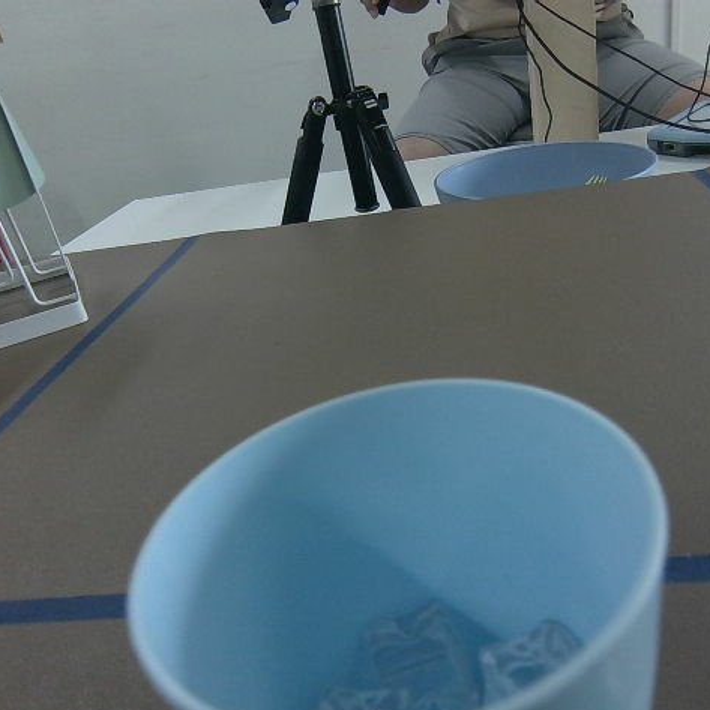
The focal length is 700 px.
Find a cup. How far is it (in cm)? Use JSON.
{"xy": [406, 554], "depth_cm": 14.2}
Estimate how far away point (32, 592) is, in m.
0.23
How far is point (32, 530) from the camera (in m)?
0.26
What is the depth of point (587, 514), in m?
0.12
